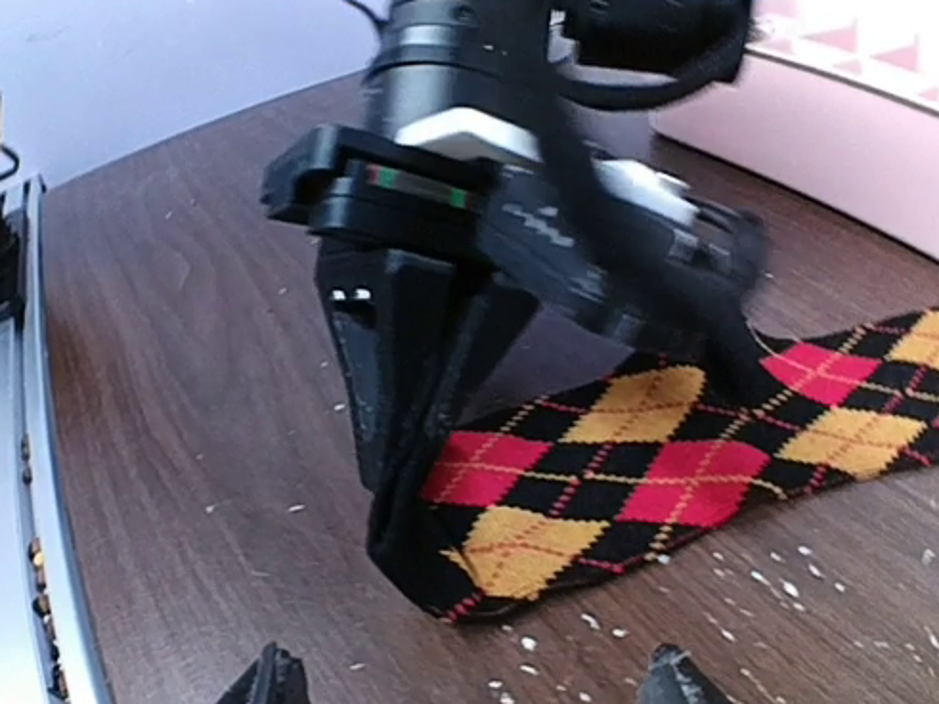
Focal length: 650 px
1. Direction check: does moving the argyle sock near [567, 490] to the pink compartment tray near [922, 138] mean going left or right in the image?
Right
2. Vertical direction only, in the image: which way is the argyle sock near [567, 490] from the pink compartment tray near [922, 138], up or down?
Down
